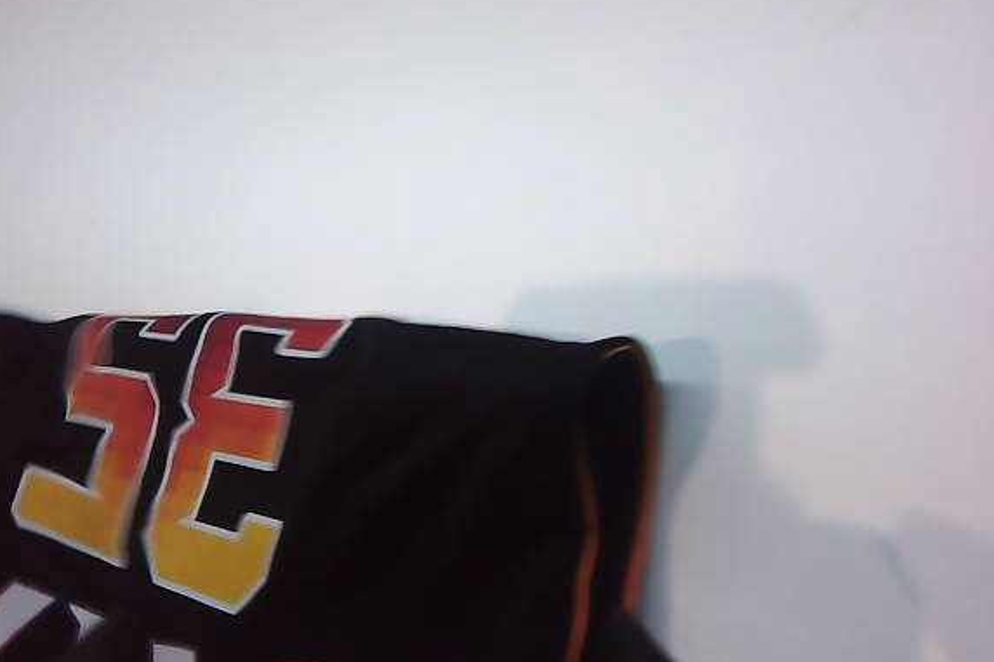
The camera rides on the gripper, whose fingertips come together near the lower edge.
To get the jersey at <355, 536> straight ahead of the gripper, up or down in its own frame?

down

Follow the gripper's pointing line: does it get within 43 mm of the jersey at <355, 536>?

No.

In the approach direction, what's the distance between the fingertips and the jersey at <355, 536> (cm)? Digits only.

11.1

